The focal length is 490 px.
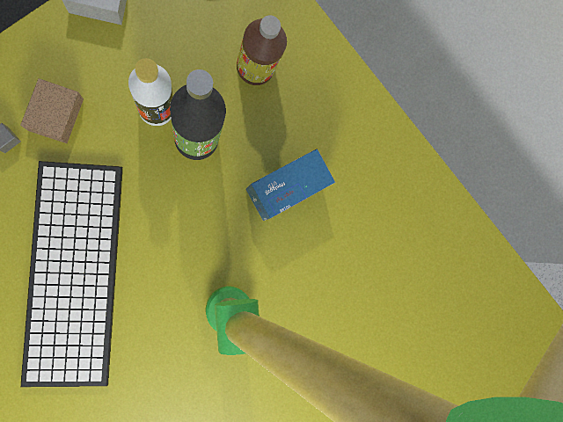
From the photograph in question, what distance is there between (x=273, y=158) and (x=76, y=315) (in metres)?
0.417

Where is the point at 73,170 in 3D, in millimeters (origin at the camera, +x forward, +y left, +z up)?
(797, 338, 65)

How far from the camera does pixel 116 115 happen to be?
83.2cm

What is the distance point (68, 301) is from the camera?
30.81 inches

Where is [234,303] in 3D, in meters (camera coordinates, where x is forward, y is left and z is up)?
(0.653, 0.063, -0.124)

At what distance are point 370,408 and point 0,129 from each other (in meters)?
0.733

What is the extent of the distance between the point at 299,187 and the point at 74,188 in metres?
0.366

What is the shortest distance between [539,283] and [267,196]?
1.892ft

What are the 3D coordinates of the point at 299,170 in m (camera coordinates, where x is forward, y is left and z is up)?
(0.802, -0.030, 0.067)

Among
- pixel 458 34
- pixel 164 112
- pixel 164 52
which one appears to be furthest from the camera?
pixel 458 34

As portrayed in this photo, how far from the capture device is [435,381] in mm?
904

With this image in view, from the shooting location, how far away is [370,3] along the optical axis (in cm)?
121.7

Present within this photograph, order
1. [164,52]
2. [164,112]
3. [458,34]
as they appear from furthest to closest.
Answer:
1. [458,34]
2. [164,52]
3. [164,112]

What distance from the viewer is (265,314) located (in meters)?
0.856

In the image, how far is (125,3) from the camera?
2.765 feet

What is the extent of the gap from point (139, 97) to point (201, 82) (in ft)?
0.598

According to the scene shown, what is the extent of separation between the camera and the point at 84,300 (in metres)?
0.787

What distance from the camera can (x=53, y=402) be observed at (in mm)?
784

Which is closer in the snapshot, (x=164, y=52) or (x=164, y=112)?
(x=164, y=112)

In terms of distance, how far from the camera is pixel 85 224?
0.795 metres

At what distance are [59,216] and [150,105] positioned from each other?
9.53 inches

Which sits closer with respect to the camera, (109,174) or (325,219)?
(109,174)
